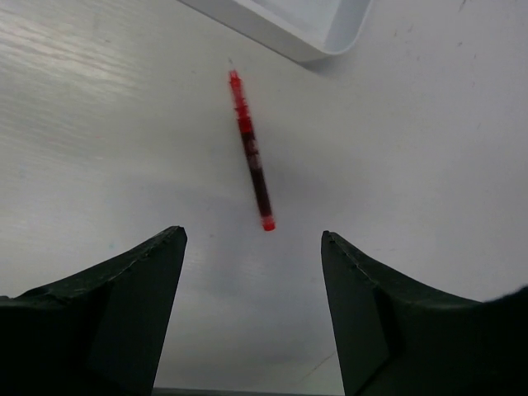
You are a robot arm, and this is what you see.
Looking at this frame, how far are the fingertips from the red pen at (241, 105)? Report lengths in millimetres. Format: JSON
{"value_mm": 108}
